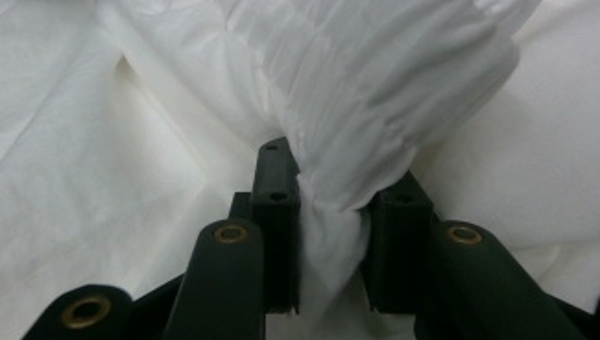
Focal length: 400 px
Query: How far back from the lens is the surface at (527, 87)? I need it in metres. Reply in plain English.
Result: In this image, the depth of the surface at (527, 87) is roughly 0.126 m.
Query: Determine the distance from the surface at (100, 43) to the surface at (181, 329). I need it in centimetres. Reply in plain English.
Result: The vector from the surface at (100, 43) to the surface at (181, 329) has a length of 14.0 cm.
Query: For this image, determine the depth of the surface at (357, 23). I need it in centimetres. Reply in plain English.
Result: The depth of the surface at (357, 23) is 8.8 cm.
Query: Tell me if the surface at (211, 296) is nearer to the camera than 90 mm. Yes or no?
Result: Yes.
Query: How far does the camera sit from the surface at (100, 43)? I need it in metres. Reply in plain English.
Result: The estimated depth of the surface at (100, 43) from the camera is 0.153 m.
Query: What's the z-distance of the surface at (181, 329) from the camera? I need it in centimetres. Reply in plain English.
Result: Relative to the camera, the surface at (181, 329) sits at a depth of 5.1 cm.
